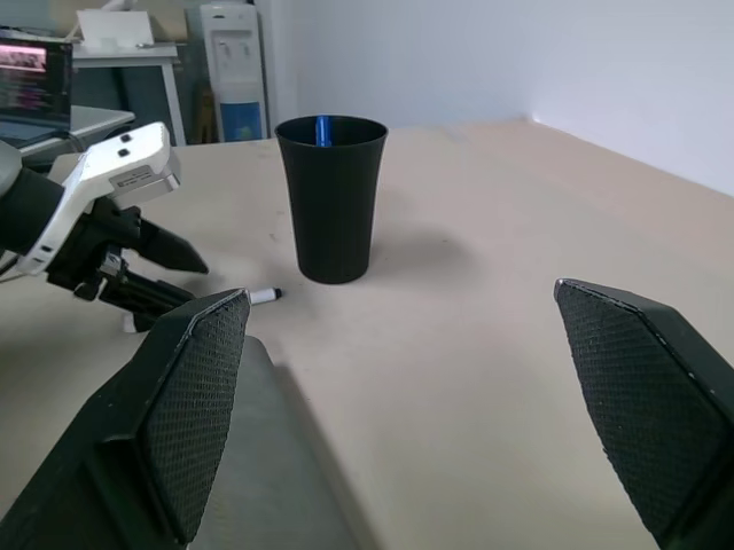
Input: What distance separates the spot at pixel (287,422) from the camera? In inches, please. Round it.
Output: 9 in
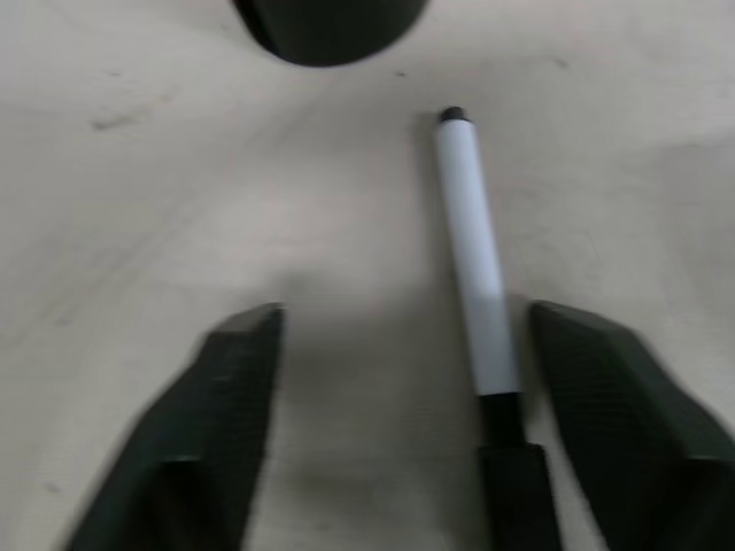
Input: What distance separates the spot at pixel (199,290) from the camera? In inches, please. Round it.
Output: 5 in
